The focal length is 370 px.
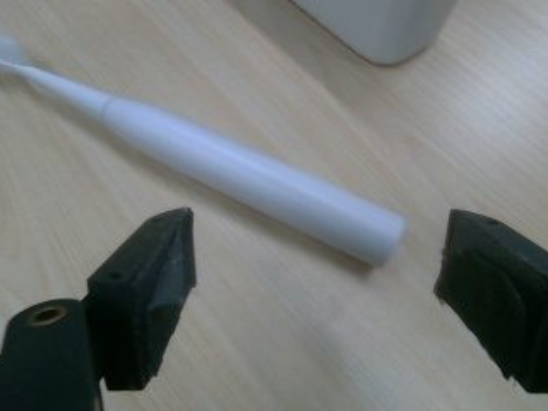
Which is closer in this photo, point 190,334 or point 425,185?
point 190,334

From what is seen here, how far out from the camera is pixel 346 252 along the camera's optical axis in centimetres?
17.2

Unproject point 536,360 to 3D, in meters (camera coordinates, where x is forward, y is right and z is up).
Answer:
(0.068, 0.049, -0.029)

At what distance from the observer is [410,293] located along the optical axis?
173 mm

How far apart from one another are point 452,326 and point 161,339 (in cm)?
14.2

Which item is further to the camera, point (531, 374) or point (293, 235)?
point (293, 235)

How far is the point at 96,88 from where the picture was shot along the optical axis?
20.9 cm

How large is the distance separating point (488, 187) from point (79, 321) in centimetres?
20.7

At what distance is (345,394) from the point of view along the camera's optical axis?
15.3 centimetres

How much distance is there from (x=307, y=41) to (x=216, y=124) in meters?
0.09

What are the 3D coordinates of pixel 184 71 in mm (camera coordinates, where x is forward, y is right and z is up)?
(219, -53, 79)

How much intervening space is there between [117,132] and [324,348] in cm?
14.1

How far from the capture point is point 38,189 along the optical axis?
0.18m

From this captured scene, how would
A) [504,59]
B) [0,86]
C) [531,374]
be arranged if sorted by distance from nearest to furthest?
[531,374]
[0,86]
[504,59]

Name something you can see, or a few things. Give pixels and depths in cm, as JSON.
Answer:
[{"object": "electric toothbrush", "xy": [247, 175], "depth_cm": 17.2}]

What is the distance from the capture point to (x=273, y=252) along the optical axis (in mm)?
176

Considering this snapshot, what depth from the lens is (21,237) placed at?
171mm

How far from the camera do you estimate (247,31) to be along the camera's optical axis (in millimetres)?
237
